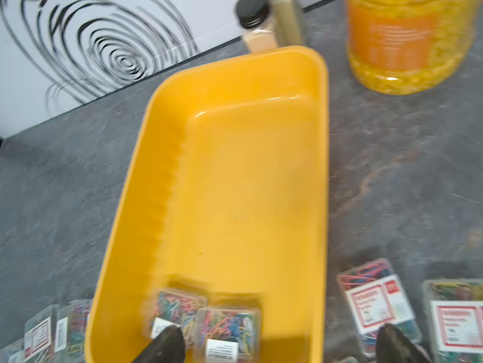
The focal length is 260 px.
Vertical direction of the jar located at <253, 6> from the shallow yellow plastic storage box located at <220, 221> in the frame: up
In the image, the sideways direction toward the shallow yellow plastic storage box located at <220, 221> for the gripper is left.
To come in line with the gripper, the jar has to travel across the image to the right.
